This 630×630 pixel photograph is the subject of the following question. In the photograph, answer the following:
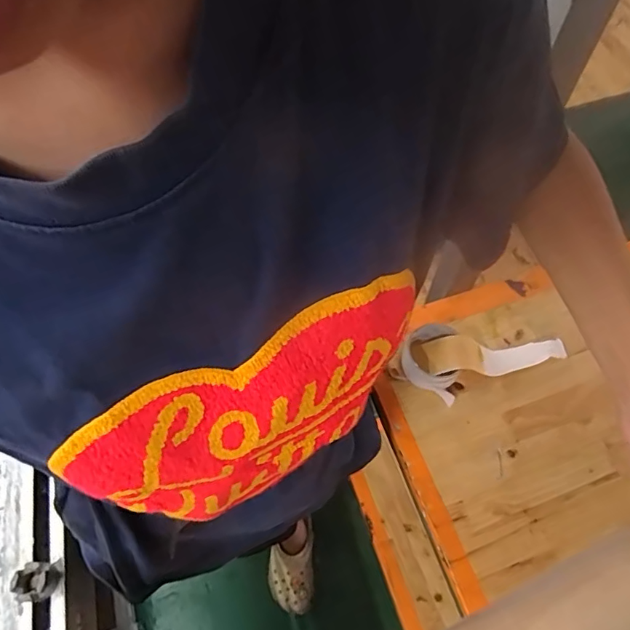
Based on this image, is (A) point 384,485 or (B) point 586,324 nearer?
(B) point 586,324

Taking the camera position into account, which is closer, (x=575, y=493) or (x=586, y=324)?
(x=586, y=324)

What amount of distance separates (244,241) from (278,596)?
1210mm

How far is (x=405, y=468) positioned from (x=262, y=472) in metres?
0.380

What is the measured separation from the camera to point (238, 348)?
0.785 ft

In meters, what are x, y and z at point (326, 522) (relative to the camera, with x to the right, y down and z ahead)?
(0.030, 0.545, 1.286)

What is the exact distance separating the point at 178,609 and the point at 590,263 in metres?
1.262

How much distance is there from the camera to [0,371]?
21.6 centimetres

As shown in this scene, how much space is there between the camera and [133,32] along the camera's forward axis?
5.93 inches

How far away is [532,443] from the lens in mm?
653

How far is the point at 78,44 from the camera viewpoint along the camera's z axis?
0.149 m

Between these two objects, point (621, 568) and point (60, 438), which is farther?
point (621, 568)

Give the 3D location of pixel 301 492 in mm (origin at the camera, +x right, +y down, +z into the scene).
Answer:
(-14, 183, 505)

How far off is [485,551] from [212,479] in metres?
0.449

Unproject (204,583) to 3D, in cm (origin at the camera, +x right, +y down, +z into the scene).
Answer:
(-28.4, 68.7, 125.6)

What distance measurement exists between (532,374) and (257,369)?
22.43 inches

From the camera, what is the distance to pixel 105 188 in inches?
6.52

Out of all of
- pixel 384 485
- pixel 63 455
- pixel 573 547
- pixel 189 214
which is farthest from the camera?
pixel 384 485

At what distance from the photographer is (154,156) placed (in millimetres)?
167

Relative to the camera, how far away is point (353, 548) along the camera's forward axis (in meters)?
1.249

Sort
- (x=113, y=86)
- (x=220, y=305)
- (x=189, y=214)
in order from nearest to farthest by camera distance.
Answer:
(x=113, y=86) → (x=189, y=214) → (x=220, y=305)

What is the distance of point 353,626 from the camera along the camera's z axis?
114.9 cm

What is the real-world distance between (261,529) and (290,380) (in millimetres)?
331
